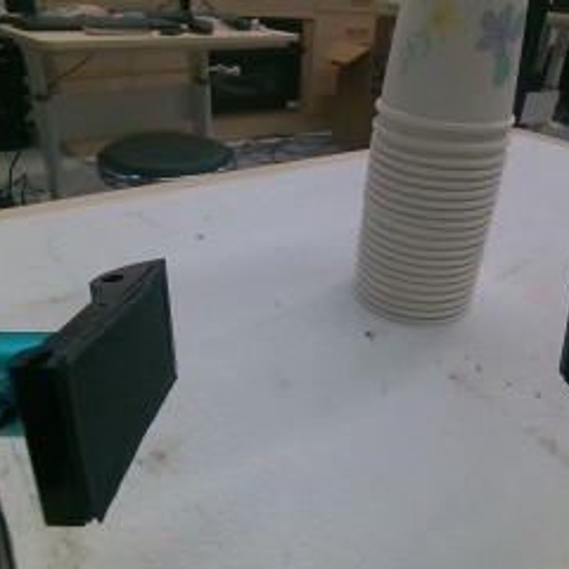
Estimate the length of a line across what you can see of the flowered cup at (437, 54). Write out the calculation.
True size ≈ 5.8 cm
Edges: (392, 49), (517, 65)
Size in pixels = √((517 − 392)² + (65 − 49)²) = 126 px
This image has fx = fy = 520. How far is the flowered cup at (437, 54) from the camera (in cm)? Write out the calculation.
Depth = focal length × true size ÷ size in pixels = 520 × 5.8 ÷ 126 = 23.9 cm
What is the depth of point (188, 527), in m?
0.178
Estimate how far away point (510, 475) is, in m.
0.206
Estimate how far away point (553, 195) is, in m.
0.497
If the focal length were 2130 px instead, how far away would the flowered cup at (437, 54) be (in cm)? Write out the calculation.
Depth = focal length × true size ÷ size in pixels = 2130 × 5.8 ÷ 126 = 98.0 cm
